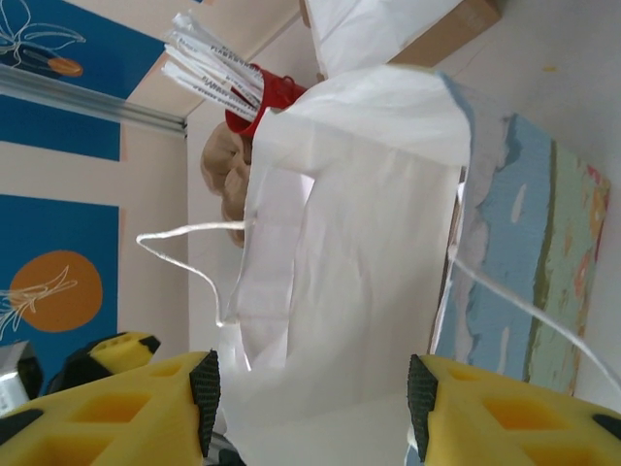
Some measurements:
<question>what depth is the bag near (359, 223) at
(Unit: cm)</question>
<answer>28.7</answer>
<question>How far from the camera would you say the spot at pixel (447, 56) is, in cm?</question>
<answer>42.5</answer>
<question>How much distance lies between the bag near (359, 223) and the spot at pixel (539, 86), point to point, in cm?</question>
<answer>22.9</answer>
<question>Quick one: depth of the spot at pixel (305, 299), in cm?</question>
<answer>26.3</answer>
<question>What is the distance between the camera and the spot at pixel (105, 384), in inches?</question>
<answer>2.8</answer>
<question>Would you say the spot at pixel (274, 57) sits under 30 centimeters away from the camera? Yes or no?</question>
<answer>No.</answer>
